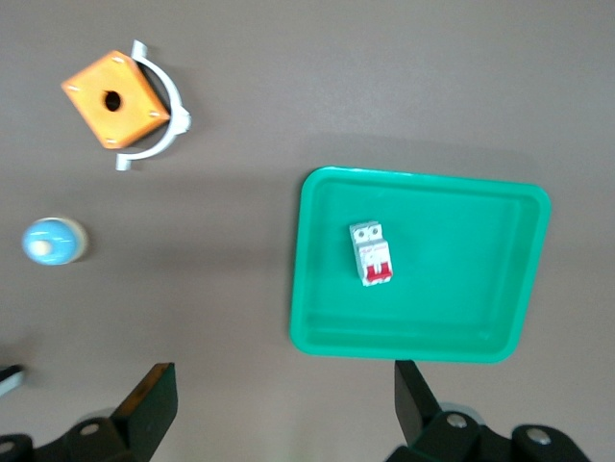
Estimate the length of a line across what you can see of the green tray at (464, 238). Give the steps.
Actual span ~ 32.8 cm
Opposite edges: (296, 258), (534, 277)
Apparent span = sqrt((534 - 296)**2 + (277 - 258)**2) = 239 px
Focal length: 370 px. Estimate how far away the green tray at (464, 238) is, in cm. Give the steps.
Depth = focal length * actual span / apparent span = 370 * 32.8 / 239 = 50.8 cm
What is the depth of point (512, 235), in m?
0.520
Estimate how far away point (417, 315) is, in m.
0.544
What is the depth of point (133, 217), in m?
0.491
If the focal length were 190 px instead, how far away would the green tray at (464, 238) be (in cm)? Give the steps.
Depth = focal length * actual span / apparent span = 190 * 32.8 / 239 = 26.1 cm
